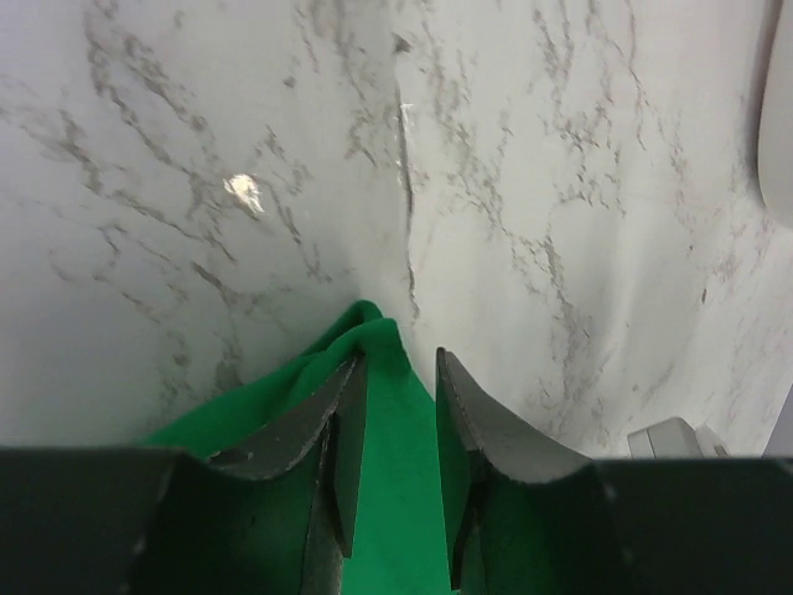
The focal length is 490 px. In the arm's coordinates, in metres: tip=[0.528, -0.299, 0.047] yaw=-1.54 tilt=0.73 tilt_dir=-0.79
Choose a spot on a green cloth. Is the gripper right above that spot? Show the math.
Green cloth: pixel (400, 538)
Going straight down, the gripper lands at: (372, 340)
Error right in the picture ≈ 0.010 m
Error up in the picture ≈ -0.096 m
Picture right, in the arm's axes = (cos(yaw), sin(yaw)) = (cos(-1.54), sin(-1.54)) = (0.031, -1.000)
Picture up, in the arm's axes = (-sin(yaw), cos(yaw)) = (1.000, 0.031)
Move = error right * picture right + error up * picture up = 0.010 * (0.031, -1.000) + (-0.096) * (1.000, 0.031) = (-0.096, -0.013) m
Goal = tip + move = (0.528, -0.299) + (-0.096, -0.013) = (0.432, -0.312) m
Length of the move = sqrt((-0.096)^2 + (-0.013)^2) = 0.097 m
Lined up (within 0.02 m)? 0.097 >= 0.02, so no
